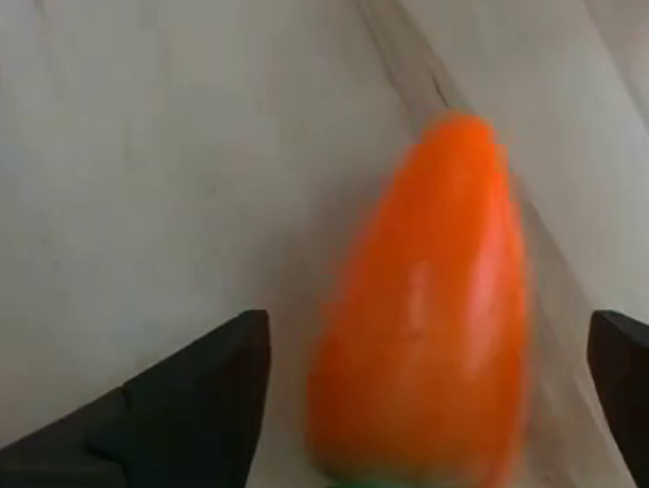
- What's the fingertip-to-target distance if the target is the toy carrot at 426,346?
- The toy carrot at 426,346 is 1.5 centimeters away.
